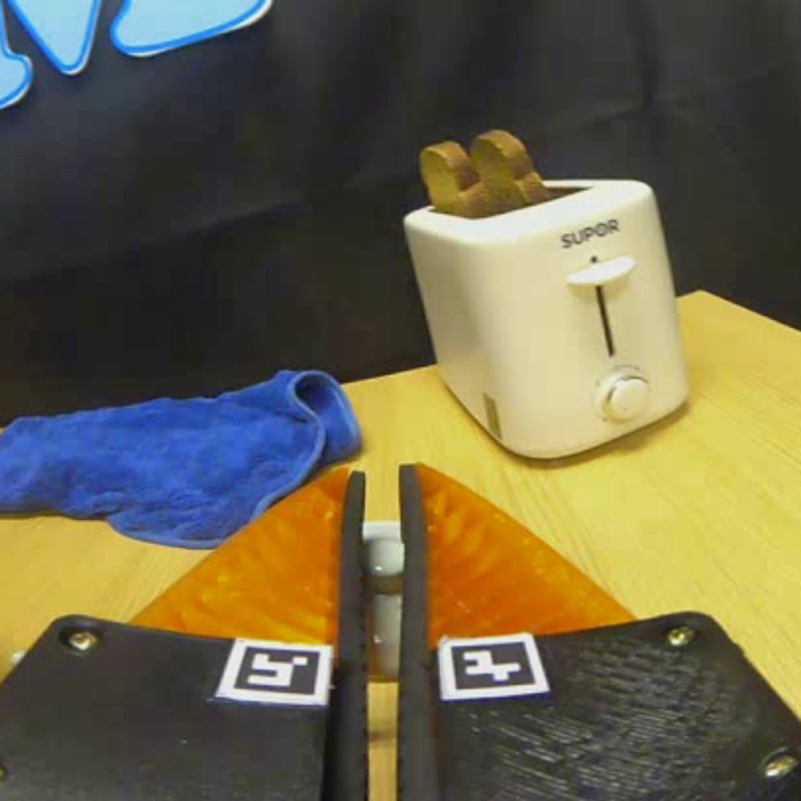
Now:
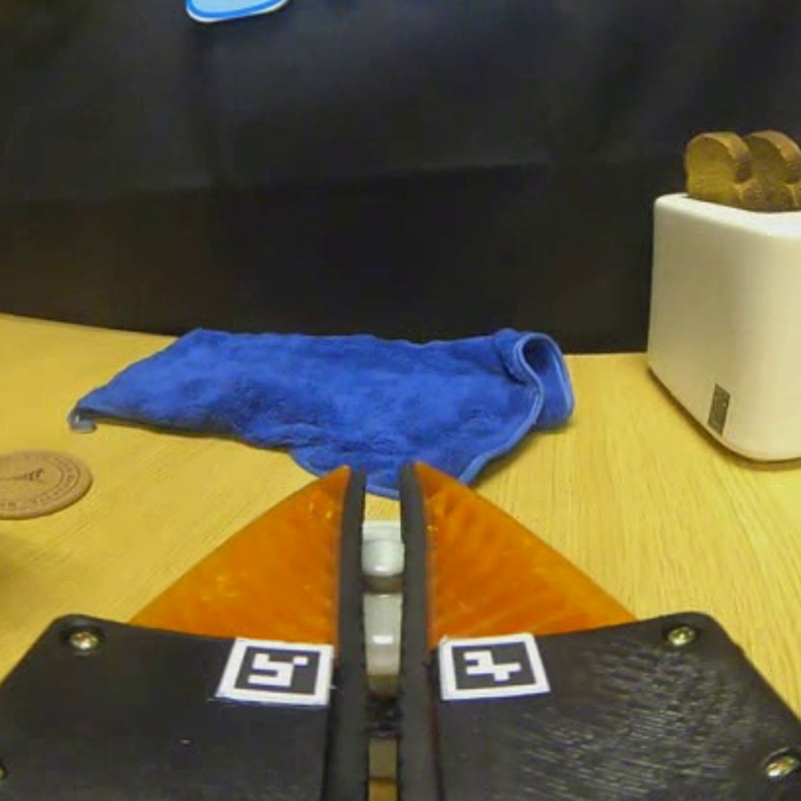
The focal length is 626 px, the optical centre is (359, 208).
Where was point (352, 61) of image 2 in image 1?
[95, 138]
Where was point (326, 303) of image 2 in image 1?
[127, 371]
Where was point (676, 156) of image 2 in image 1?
[416, 171]
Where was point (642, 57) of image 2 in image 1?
[371, 80]
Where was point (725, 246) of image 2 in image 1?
[452, 259]
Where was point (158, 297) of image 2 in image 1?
out of view
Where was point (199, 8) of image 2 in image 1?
out of view
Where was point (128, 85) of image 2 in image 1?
out of view
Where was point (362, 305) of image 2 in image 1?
[160, 367]
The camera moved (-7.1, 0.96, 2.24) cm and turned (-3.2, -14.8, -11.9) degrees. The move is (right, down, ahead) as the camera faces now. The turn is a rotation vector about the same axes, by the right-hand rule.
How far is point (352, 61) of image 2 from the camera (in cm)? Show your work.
Same point in image 1: (95, 138)
Lens distortion: too large to triangulate
Depth ≈ 54.1 cm
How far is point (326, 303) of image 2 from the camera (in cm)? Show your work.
Same point in image 1: (127, 371)
Lens distortion: too large to triangulate
Depth ≈ 58.0 cm
